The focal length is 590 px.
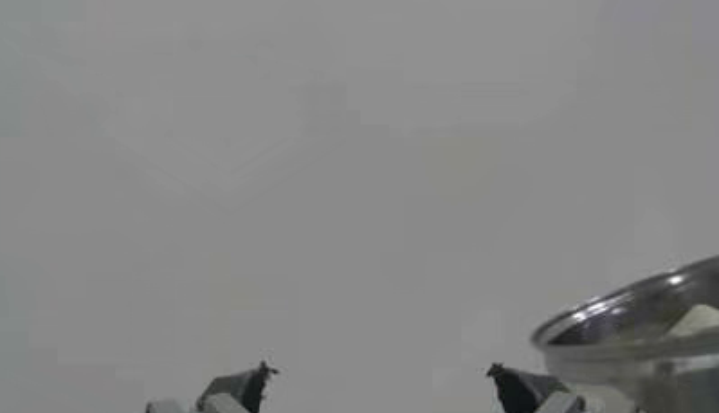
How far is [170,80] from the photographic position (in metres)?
0.620

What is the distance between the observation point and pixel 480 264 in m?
0.596

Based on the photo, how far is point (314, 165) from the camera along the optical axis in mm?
608

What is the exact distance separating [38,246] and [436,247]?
16.52 inches

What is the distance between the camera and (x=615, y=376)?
0.281 metres

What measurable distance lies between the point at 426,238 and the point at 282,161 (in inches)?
6.56

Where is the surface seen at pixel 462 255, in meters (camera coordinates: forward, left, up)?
(0.597, -0.103, -0.049)

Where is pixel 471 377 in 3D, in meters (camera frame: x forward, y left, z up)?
(0.593, -0.113, -0.173)

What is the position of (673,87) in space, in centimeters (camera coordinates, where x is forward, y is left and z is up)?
(59.4, -30.9, 11.7)

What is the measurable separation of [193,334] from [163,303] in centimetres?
4.5

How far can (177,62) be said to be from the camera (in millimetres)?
620

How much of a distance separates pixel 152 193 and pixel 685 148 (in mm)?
541

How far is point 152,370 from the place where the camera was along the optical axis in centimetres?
60.7

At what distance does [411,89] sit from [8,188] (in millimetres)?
439

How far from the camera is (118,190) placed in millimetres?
618

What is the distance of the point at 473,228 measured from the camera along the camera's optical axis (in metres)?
0.598

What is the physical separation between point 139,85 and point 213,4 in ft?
0.373

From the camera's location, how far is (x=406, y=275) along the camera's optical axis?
1.965ft
